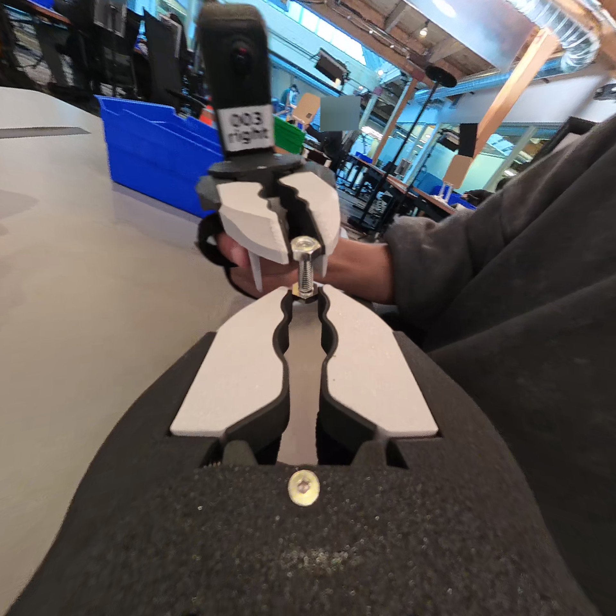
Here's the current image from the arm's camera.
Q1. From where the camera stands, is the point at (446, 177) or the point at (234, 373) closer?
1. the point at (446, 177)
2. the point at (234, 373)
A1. 2.

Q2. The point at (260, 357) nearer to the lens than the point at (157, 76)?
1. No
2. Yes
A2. 2.

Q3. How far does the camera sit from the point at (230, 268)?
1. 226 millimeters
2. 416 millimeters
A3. 1.

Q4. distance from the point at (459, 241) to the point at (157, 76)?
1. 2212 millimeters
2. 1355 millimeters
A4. 1.

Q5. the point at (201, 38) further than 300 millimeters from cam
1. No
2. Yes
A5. 1.

